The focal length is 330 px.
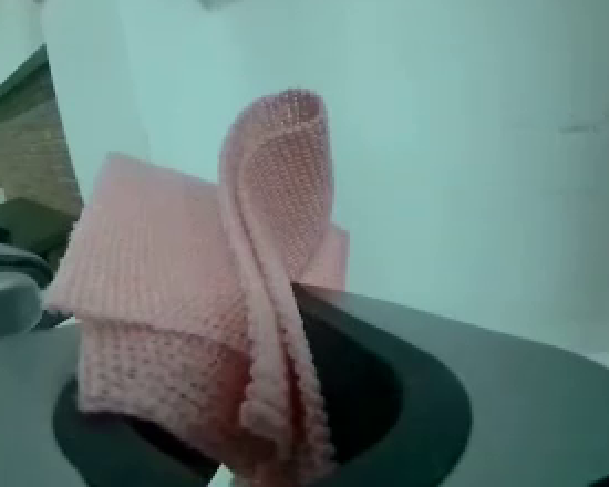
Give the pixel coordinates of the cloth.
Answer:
[213,313]

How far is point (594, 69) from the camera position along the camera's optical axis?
0.965 ft

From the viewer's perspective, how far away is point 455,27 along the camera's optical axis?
0.341m

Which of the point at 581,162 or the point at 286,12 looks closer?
the point at 581,162

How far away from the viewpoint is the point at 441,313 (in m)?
0.584

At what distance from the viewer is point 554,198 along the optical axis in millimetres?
402

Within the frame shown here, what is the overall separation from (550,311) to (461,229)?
0.203 meters

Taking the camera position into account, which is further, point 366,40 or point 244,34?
point 244,34

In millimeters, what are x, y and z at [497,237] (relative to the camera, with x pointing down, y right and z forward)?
(6, 280, 471)

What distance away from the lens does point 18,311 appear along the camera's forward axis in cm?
10.7

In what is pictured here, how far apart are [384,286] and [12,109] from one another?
2.053m

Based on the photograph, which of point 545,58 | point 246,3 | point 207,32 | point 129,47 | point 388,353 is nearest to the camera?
point 388,353

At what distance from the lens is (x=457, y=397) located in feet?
0.188

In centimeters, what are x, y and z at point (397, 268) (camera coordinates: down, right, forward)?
(4.7, 15.6, 58.2)

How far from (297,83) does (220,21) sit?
0.655 ft

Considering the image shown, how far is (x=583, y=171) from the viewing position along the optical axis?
36.7 cm

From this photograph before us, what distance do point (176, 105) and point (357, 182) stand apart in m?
0.329

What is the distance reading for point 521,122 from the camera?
14.62 inches
